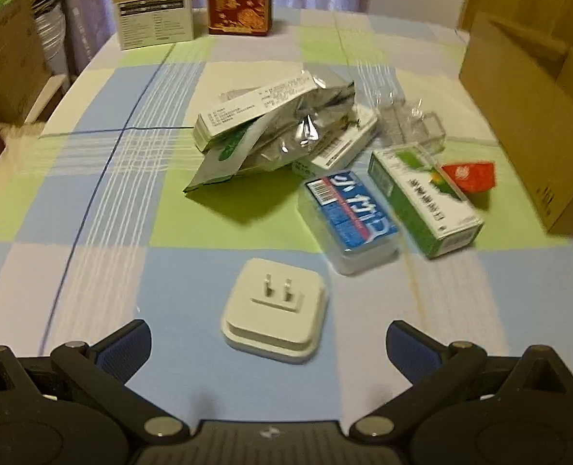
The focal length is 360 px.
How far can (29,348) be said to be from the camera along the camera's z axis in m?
0.218

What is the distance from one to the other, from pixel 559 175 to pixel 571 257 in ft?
0.298

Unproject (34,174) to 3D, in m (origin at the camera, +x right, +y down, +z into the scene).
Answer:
(-0.286, -0.067, 0.336)

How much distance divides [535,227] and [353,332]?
0.813 feet

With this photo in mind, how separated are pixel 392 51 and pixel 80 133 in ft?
1.677

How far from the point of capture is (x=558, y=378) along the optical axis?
6.6 cm

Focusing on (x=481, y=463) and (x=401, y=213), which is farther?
(x=401, y=213)

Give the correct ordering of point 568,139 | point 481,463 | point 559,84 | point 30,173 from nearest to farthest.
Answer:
point 481,463
point 568,139
point 30,173
point 559,84

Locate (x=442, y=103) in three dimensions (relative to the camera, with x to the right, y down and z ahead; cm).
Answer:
(22.5, -18.6, 46.3)

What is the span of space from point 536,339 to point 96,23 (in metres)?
1.800

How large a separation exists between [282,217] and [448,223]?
143mm

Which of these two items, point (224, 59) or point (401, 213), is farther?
point (224, 59)

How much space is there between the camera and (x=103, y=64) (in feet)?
1.606

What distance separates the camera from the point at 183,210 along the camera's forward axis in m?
0.313

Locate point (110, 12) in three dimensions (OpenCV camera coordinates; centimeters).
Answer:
(-75.9, -97.3, 123.3)

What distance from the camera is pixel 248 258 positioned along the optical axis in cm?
28.5

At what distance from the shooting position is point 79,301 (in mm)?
249

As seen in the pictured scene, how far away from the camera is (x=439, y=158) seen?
1.261 ft

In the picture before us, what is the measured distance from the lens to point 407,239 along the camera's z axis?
1.000 feet

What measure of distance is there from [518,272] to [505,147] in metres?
0.195

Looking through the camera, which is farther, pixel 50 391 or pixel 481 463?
pixel 50 391

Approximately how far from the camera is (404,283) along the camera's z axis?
27.7 centimetres

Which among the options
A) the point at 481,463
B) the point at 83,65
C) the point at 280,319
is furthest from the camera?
the point at 83,65
